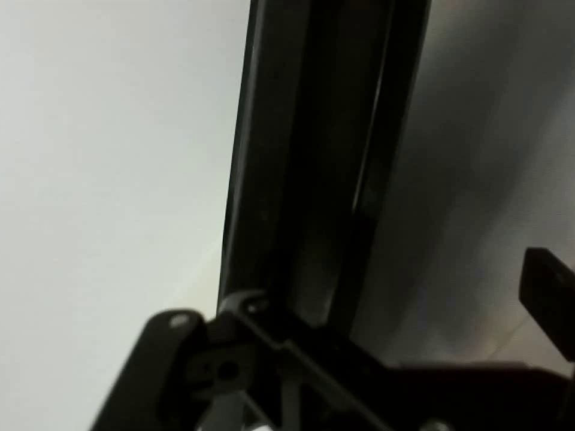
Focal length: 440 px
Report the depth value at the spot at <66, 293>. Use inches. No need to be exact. 29 in.
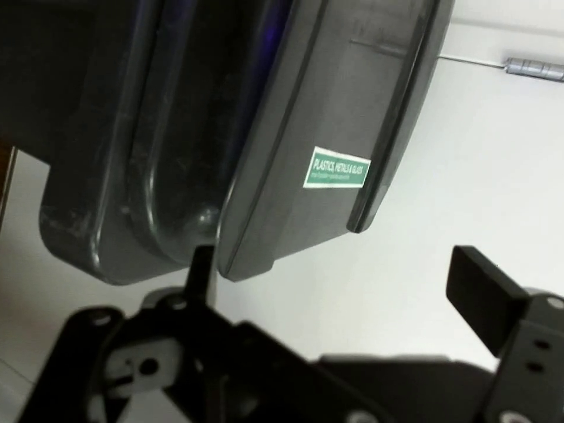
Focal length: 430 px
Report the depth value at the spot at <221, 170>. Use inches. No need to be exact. 9 in.
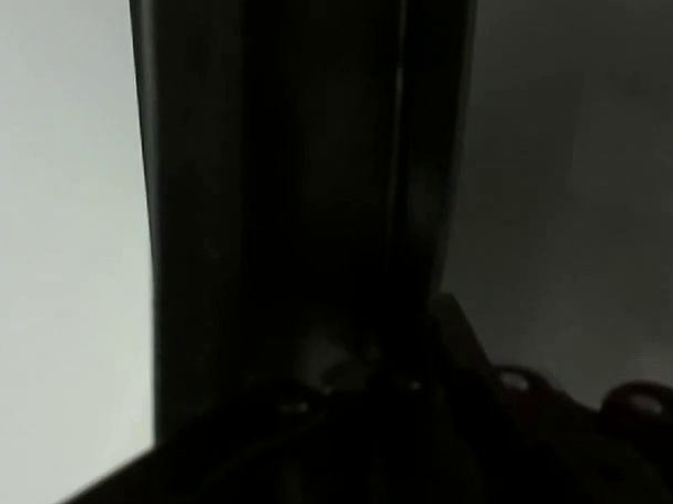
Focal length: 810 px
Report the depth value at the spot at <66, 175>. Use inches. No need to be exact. 26 in.
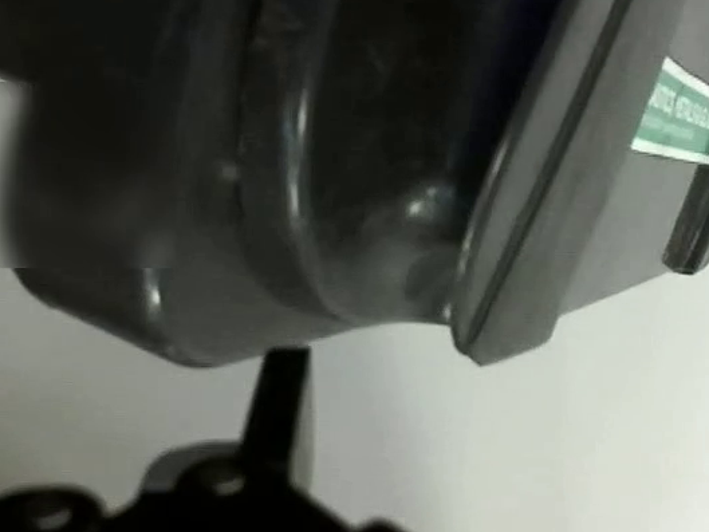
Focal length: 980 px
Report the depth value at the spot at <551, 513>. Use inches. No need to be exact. 29 in.
